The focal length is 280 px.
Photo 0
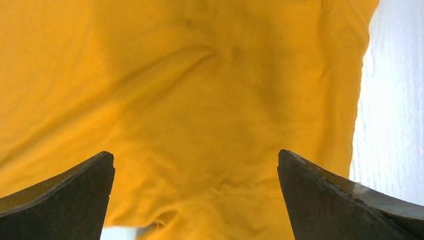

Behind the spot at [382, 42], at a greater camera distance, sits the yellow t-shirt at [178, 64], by 0.038 m.
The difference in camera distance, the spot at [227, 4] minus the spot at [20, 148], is -0.084 m.
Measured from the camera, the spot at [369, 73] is 0.224 m away.
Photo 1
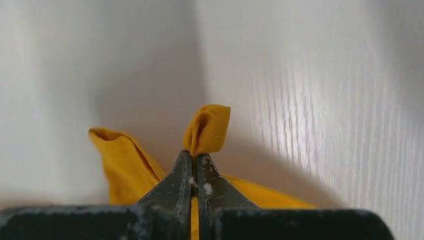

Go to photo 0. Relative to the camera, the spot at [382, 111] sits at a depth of 0.228 m.
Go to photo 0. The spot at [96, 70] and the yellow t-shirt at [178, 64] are 0.086 m apart.
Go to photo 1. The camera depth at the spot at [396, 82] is 0.199 m.
